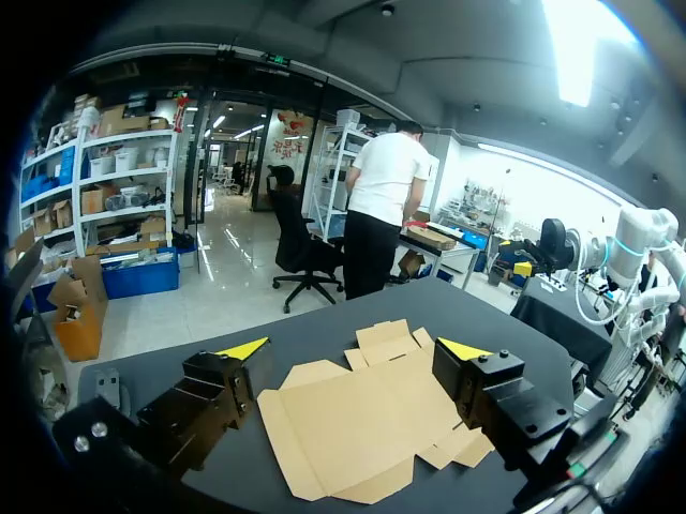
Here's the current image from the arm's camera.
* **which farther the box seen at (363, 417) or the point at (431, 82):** point at (431, 82)
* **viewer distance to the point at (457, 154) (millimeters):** 4133
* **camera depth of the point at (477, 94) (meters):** 2.691
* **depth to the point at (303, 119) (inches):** 102.1
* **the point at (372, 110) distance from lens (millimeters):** 3725
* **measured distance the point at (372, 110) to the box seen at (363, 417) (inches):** 188.2
